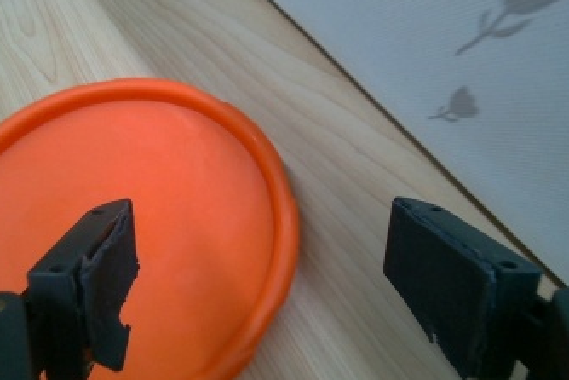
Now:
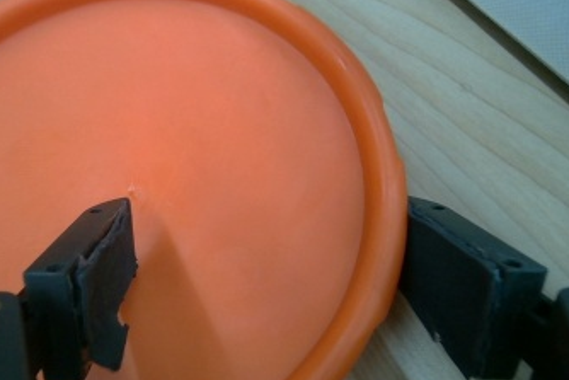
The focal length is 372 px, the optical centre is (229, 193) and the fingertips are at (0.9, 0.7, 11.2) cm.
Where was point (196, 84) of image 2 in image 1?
[163, 155]
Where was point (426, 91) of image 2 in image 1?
[331, 153]
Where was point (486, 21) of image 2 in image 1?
[373, 101]
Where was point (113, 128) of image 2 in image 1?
[104, 188]
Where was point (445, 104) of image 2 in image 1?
[344, 163]
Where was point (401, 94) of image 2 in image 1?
[312, 156]
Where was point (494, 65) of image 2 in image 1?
[380, 133]
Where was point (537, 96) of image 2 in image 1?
[408, 156]
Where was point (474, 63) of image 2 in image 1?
[366, 132]
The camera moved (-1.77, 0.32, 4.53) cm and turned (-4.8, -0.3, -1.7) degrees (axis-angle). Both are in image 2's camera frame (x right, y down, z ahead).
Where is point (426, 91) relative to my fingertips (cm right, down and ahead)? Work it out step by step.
In image 1: (331, 153)
Lens distortion: small
Without the rotation = (331, 153) rotated by (4.8, 0.3, 1.7) degrees = (336, 124)
Shift in x = 336 − 426 = -90 px
Pixels from centre = 336 − 229 = 107 px
Depth = (focal length × move right − pixels from centre × move ahead) / shift = (372 × (-1.77) − 107 × 4.53) / (-90) = (-658.44 − 484.71) / (-90) = -1143.15 / (-90) = 12.7 cm
Right of the camera = (x − centre x) × depth / focal length = (426 − 229) × 12.7 / 372 = 6.7 cm
Down from the camera = (y − centre y) × depth / focal length = (91 − 193) × 12.7 / 372 = -3.5 cm
Offset = (right, down, depth) − fingertips = (6.7, -3.5, 12.7) − (0.9, 0.7, 11.2) = (5.8, -4.2, 1.5) cm
Between the fingers? no
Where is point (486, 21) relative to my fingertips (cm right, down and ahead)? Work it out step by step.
In image 1: (373, 101)
Lens distortion: small
Without the rotation = (373, 101) rotated by (4.8, 0.3, 1.7) degrees = (382, 71)
Shift in x = 382 − 486 = -104 px
Pixels from centre = 382 − 229 = 153 px
Depth = (focal length × move right − pixels from centre × move ahead) / shift = (372 × (-1.77) − 153 × 4.53) / (-104) = (-658.44 − 693.09) / (-104) = -1351.53 / (-104) = 13.0 cm
Right of the camera = (x − centre x) × depth / focal length = (486 − 229) × 13.0 / 372 = 9.0 cm
Down from the camera = (y − centre y) × depth / focal length = (21 − 193) × 13.0 / 372 = -6.0 cm
Offset = (right, down, depth) − fingertips = (9.0, -6.0, 13.0) − (0.9, 0.7, 11.2) = (8.1, -6.7, 1.8) cm
Between the fingers? no
